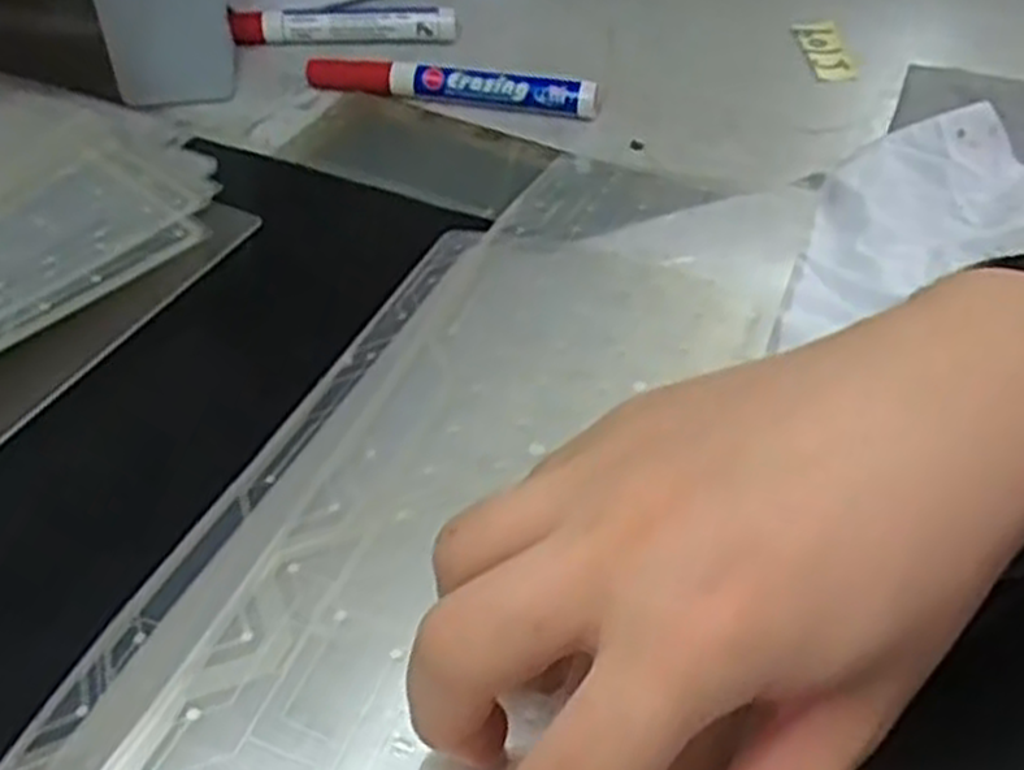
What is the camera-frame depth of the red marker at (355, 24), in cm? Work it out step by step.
Edge pixels: (230, 27), (457, 25)
Actual size across the view ~ 11.4 cm
Size in pixels = sqrt((457 - 230)**2 + (27 - 25)**2) = 227 px
Focal length ~ 1010 px
Depth = focal length * actual size / size in pixels = 1010 * 11.4 / 227 = 50.7 cm
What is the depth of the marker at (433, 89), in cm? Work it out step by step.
Edge pixels: (304, 67), (598, 102)
Actual size across the view ~ 13.7 cm
Size in pixels = sqrt((598 - 304)**2 + (102 - 67)**2) = 296 px
Depth = focal length * actual size / size in pixels = 1010 * 13.7 / 296 = 46.7 cm
